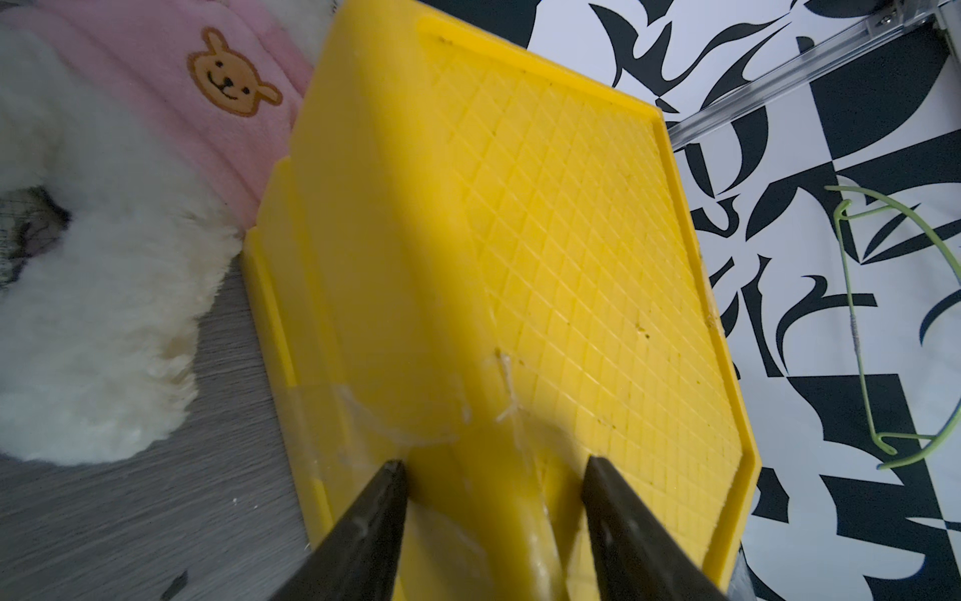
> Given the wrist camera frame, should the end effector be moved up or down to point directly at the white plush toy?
Up
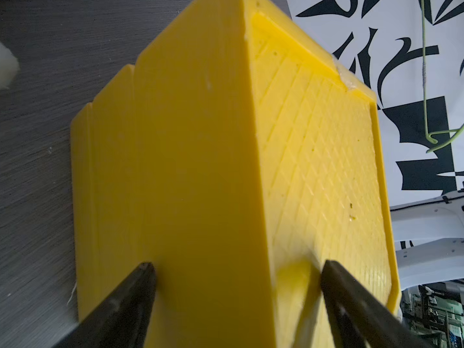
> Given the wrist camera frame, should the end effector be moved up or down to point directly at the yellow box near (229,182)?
Up
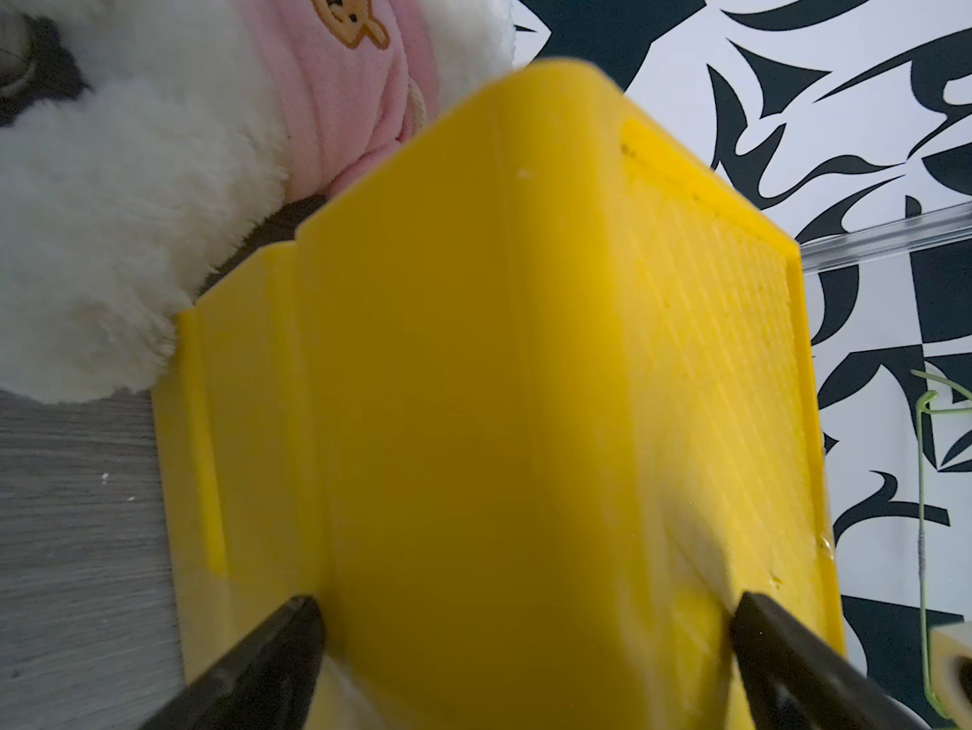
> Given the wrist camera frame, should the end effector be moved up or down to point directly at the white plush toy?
Up
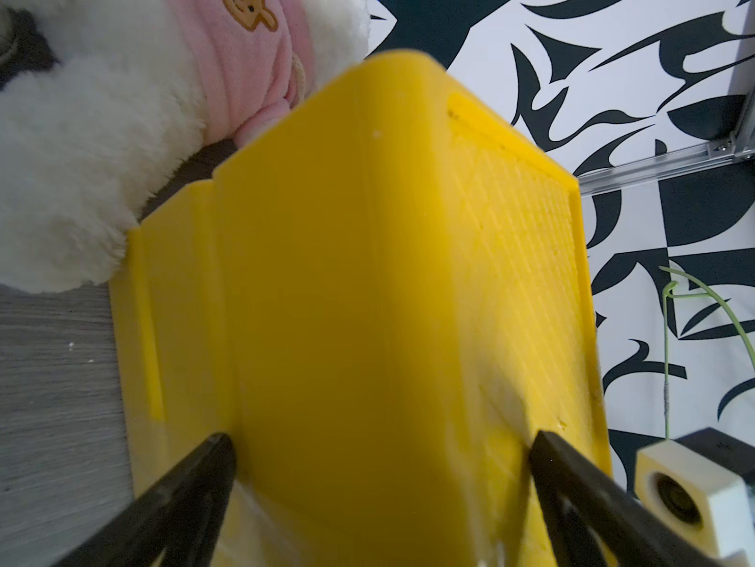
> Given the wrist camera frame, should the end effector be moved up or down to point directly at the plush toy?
Up
